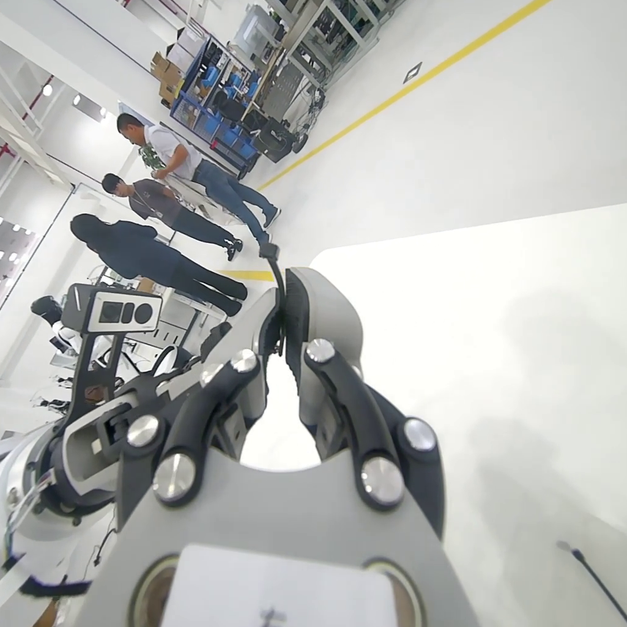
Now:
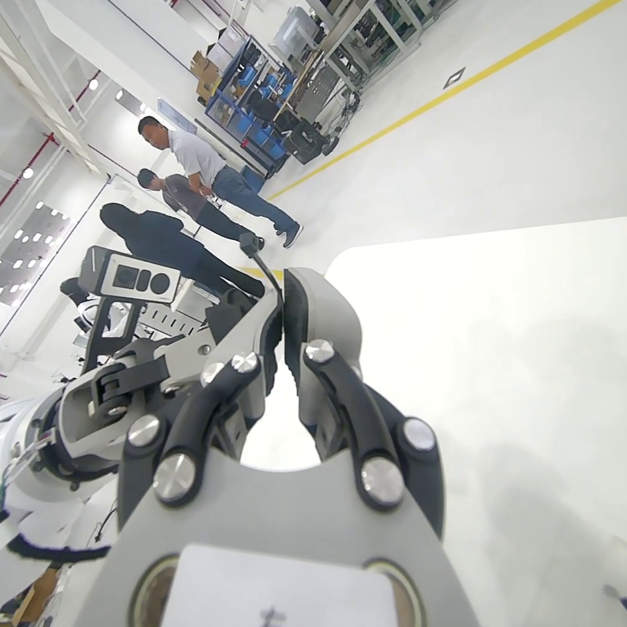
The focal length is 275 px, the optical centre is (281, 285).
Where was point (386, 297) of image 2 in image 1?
[363, 297]
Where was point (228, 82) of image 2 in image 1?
[191, 83]
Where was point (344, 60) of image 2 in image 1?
[306, 57]
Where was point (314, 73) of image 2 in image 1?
[278, 71]
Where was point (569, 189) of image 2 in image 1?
[522, 176]
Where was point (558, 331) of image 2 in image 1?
[512, 320]
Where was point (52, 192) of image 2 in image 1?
[12, 206]
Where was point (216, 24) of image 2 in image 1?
[173, 23]
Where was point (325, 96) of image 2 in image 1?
[290, 94]
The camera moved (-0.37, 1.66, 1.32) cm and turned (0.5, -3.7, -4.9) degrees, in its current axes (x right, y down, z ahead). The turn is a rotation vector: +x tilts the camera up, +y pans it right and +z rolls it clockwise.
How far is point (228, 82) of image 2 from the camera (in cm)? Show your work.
Match in image 1: (191, 83)
Lens distortion: small
Corrected for the turn = (191, 83) rotated by (-0.5, 3.7, 4.9) degrees = (228, 84)
Parallax in y = 84 - 82 = 2 px, too small to triangulate
Estimated depth ≈ 463.3 cm
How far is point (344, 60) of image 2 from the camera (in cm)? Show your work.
Match in image 1: (306, 57)
Lens distortion: small
Corrected for the turn = (306, 57) rotated by (-0.5, 3.7, 4.9) degrees = (343, 62)
Parallax in y = 62 - 60 = 2 px, too small to triangulate
Estimated depth ≈ 381.7 cm
